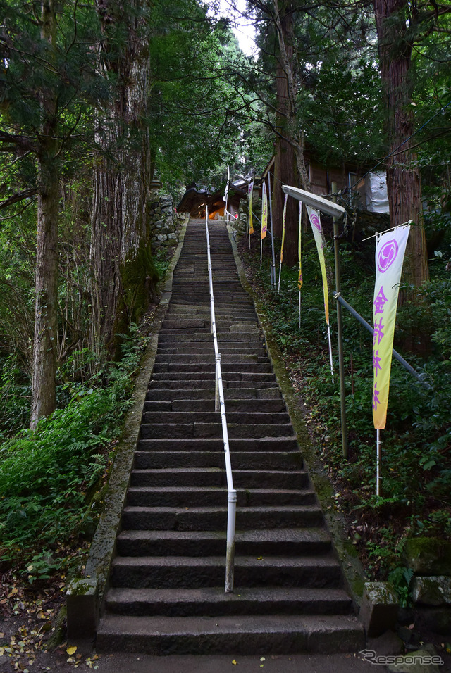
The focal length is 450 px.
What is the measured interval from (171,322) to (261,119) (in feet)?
15.4

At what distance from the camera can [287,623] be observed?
340cm

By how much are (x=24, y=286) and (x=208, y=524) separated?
590 centimetres

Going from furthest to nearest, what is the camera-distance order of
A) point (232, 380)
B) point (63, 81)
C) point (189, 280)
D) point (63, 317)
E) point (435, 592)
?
point (189, 280)
point (63, 317)
point (232, 380)
point (63, 81)
point (435, 592)

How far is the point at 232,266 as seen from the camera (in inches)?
474

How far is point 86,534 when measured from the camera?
4035 millimetres

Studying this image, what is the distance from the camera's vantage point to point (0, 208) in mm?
5086

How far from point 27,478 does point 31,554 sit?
2.91ft

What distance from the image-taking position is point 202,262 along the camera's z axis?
12.1 metres

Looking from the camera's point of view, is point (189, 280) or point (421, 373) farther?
point (189, 280)

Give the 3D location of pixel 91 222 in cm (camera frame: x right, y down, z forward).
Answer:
(-239, -203, 795)

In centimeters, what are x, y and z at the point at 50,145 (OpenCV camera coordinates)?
(-210, -229, 534)

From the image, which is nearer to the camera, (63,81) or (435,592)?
(435,592)

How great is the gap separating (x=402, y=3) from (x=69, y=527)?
26.8 ft

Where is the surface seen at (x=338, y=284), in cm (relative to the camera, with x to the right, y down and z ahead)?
(120, -55, 474)

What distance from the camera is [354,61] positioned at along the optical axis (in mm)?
19922

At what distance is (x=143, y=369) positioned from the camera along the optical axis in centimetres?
651

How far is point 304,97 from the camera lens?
8047 millimetres

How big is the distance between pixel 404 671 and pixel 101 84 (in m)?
6.20

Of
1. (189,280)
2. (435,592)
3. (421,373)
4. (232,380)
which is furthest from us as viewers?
(189,280)

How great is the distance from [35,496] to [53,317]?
2315mm

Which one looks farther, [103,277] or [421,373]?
[103,277]

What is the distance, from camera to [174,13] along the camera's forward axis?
995 centimetres
